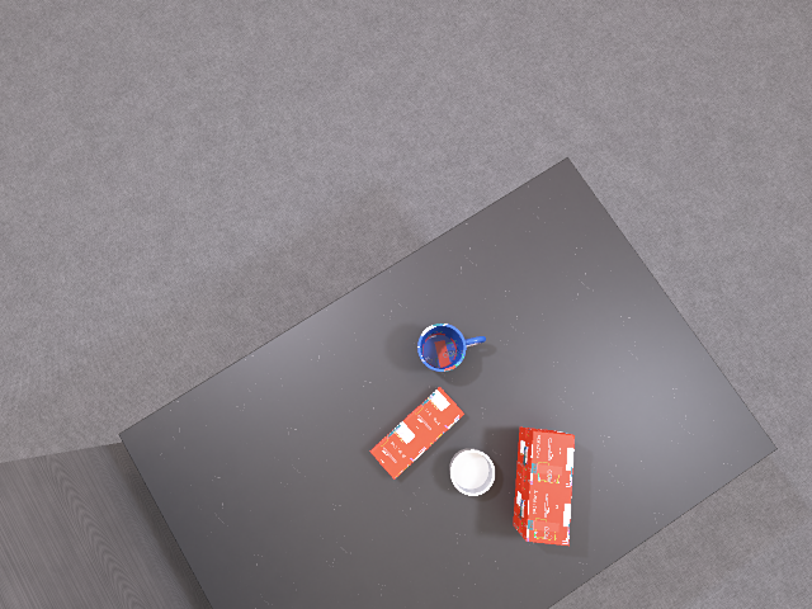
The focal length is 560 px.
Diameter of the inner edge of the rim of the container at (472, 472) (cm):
6.7 cm
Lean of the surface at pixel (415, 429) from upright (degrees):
90°
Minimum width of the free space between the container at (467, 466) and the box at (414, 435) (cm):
4.1 cm
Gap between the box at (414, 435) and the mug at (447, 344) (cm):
2.8 cm
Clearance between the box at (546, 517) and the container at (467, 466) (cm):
4.4 cm
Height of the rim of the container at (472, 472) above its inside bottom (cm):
3.8 cm
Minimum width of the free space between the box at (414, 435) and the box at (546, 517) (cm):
10.2 cm
